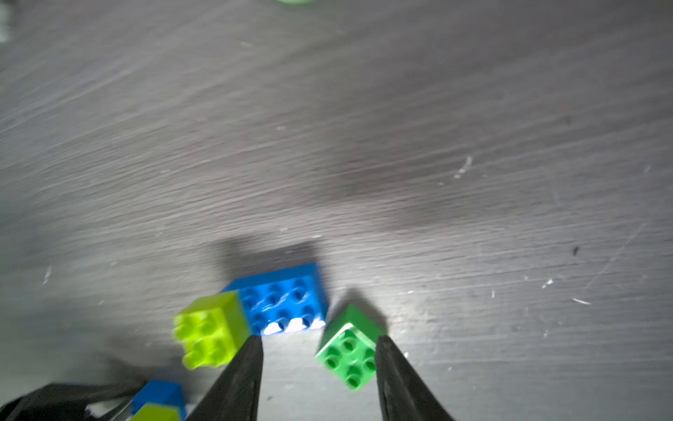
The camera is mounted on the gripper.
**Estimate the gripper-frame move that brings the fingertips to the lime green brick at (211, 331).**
left 6.4 centimetres, down 2.5 centimetres and forward 2.6 centimetres

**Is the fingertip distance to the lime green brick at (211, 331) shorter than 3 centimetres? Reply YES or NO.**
NO

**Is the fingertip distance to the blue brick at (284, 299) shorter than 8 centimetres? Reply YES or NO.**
YES

